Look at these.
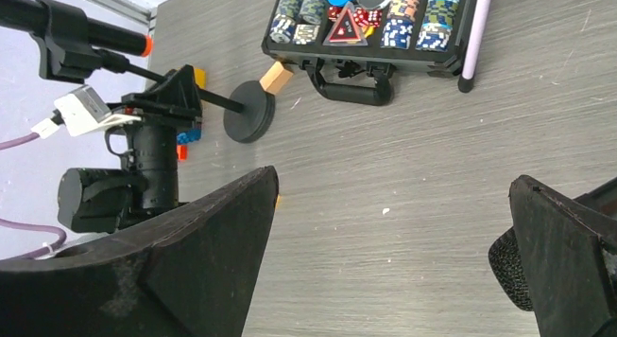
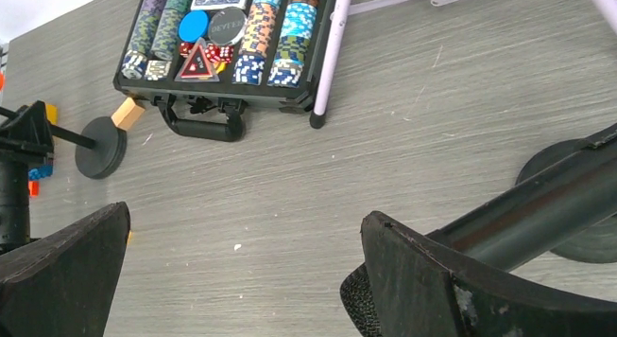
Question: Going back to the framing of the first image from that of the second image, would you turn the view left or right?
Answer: left

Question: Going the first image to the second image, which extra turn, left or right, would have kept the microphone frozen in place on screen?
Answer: left

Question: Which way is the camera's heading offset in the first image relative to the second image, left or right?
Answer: left

